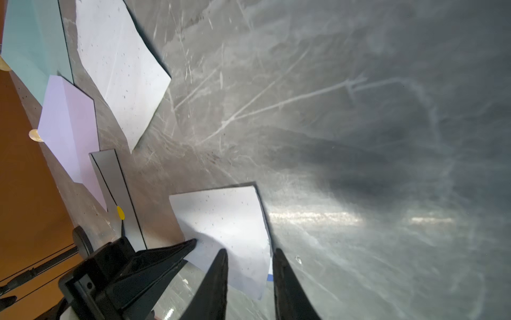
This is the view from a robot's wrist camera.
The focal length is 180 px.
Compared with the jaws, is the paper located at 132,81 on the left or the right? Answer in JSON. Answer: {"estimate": "left"}
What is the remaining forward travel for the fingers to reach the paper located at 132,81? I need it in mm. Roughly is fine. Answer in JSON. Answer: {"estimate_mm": 152}
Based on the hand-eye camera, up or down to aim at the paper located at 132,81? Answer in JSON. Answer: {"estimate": "up"}
